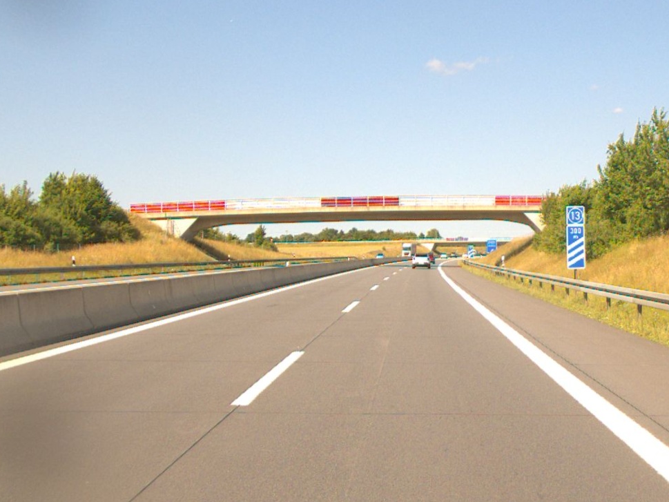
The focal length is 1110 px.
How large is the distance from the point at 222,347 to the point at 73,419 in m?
7.55

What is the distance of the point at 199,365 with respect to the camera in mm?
15065

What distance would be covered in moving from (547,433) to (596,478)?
185 centimetres

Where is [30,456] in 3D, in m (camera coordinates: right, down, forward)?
(-2.25, 1.45, 8.52)

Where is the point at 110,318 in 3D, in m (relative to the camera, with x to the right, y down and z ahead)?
(-4.52, 1.31, 23.11)

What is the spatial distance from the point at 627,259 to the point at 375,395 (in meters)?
41.9

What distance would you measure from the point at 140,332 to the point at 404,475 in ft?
46.4

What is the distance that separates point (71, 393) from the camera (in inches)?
481

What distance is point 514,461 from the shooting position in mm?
8088

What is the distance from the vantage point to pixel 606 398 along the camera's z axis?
37.8 ft

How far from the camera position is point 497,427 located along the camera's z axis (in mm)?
9656

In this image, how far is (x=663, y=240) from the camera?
176 ft

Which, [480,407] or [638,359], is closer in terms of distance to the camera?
[480,407]

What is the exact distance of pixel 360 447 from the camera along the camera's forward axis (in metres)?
8.69

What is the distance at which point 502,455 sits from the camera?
27.7 feet

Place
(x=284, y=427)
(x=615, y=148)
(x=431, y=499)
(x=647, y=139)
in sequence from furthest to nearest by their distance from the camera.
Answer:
(x=615, y=148) → (x=647, y=139) → (x=284, y=427) → (x=431, y=499)

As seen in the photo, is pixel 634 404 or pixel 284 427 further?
pixel 634 404

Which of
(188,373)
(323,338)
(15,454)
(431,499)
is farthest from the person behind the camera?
(323,338)

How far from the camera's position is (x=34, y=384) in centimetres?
1295

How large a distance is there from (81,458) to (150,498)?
60.0 inches

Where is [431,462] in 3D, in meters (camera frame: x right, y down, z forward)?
(0.71, 1.47, 8.07)

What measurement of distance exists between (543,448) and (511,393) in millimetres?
3178

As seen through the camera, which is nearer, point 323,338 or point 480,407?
point 480,407
